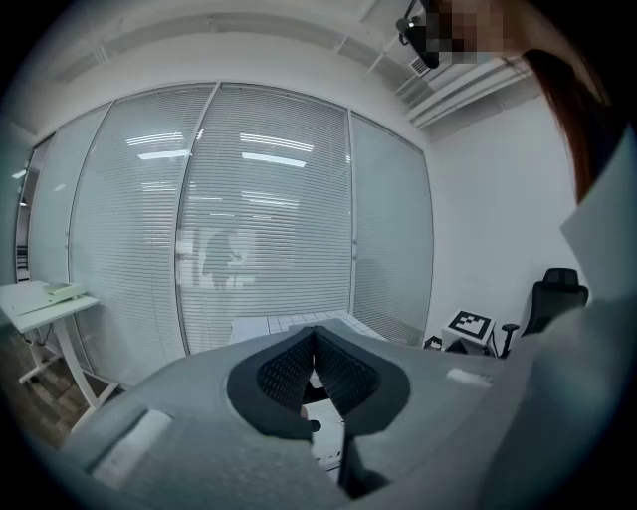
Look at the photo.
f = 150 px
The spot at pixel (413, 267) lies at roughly 121 cm from the camera.
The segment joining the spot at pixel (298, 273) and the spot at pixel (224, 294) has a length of 42 cm.
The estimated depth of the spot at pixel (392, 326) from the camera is 113 cm.
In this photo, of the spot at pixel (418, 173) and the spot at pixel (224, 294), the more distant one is the spot at pixel (418, 173).
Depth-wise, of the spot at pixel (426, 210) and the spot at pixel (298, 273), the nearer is the spot at pixel (298, 273).
